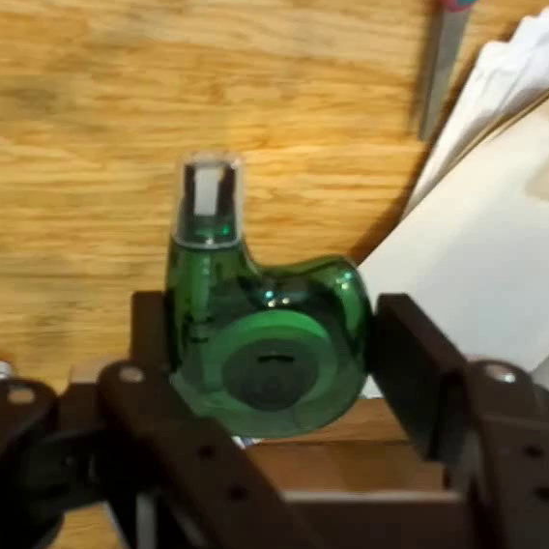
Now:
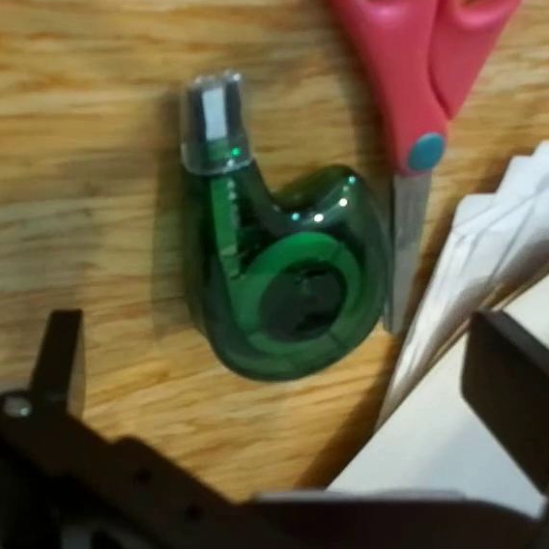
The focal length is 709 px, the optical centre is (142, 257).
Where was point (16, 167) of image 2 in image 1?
out of view
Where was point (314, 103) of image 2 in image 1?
out of view
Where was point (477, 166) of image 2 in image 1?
[500, 22]
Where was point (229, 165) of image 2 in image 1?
moved
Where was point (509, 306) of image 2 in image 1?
[500, 138]
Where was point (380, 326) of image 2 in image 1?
[413, 142]
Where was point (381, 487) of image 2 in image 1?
[390, 284]
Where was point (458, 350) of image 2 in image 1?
[465, 166]
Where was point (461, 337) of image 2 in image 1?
[469, 155]
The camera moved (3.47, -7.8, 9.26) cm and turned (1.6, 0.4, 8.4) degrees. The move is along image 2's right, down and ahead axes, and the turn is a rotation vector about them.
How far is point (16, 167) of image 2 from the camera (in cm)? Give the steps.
In image 1: out of view, so can't triangulate
Depth by eye ≈ 14.3 cm
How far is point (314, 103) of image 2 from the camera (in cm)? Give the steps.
In image 1: out of view, so can't triangulate
Depth by eye ≈ 15.6 cm
